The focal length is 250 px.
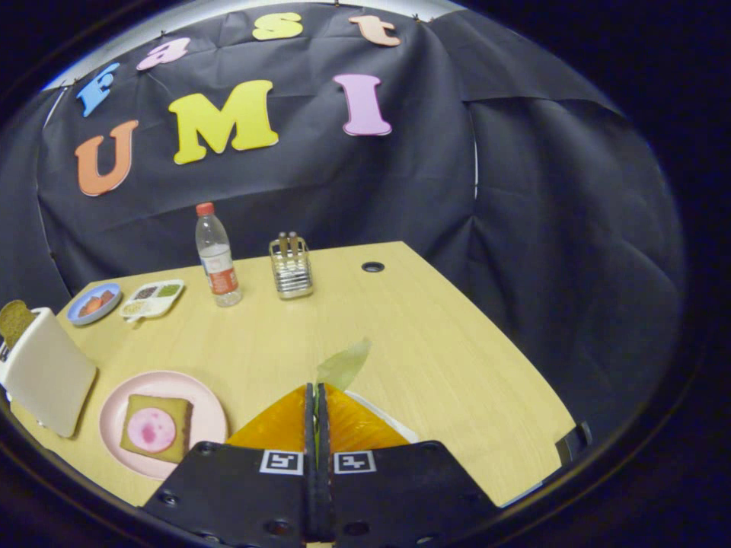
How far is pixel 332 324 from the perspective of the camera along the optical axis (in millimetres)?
403

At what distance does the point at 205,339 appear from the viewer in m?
0.337

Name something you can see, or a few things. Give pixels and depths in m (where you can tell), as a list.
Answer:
- blue dish (93,303)
- pink plate (119,411)
- white toaster (47,371)
- white tray (390,422)
- square bread slice (157,429): 0.133 m
- wooden table (440,335): 0.376 m

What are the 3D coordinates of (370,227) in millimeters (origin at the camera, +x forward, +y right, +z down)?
(864, 21, -188)

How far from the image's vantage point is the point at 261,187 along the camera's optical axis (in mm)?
674

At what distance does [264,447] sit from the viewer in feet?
0.214

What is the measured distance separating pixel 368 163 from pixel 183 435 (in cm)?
89.6

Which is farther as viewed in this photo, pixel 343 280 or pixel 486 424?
pixel 343 280

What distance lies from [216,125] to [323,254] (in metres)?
0.607

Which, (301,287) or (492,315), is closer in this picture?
(301,287)

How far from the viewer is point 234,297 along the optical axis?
44.1 centimetres

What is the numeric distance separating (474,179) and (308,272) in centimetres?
74.4

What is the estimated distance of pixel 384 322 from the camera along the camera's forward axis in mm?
409

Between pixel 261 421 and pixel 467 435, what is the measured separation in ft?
0.756

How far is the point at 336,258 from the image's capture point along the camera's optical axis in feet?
2.134

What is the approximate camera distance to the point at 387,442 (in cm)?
7.7

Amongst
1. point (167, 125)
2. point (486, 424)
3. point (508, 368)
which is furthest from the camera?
point (167, 125)

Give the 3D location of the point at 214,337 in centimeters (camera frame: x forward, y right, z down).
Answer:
(34.6, -25.2, 12.5)
